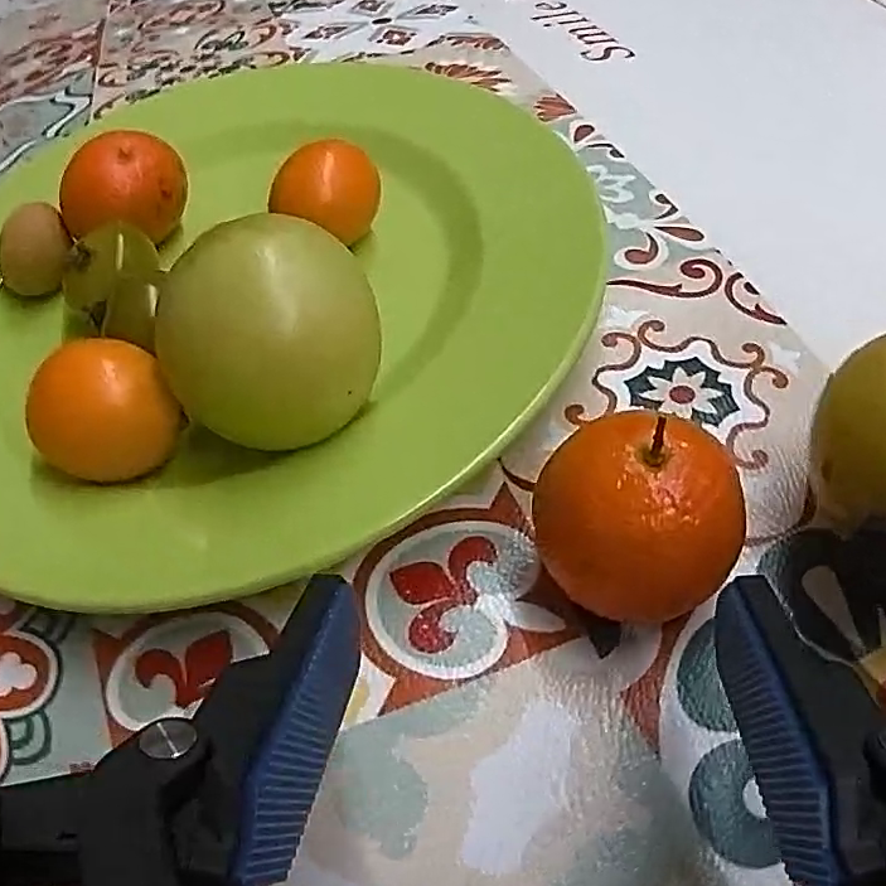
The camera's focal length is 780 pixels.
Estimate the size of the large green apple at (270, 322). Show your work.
True span: about 4.8 cm
Edges: (246, 445), (292, 217)
Span in pixels = sqrt((292 - 246)^2 + (445 - 217)^2) = 233 px
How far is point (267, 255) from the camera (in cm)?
14.8
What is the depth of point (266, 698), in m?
0.086
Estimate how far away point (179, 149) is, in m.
0.247
